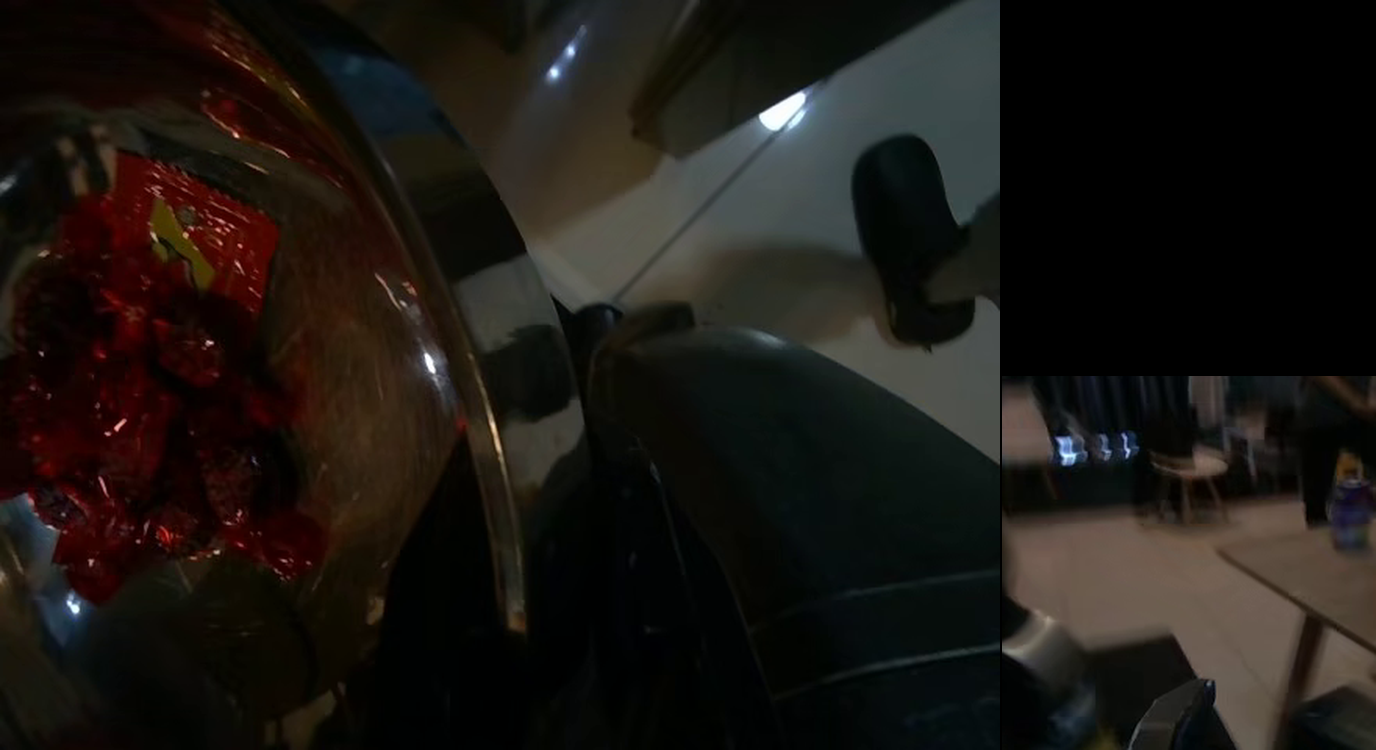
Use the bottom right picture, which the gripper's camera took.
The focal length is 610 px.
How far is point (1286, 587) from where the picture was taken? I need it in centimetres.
104 centimetres
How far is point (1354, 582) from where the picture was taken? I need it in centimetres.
103 centimetres
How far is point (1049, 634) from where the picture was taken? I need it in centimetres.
39 centimetres
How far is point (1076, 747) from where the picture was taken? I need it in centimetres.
40 centimetres
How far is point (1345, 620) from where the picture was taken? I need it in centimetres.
87 centimetres
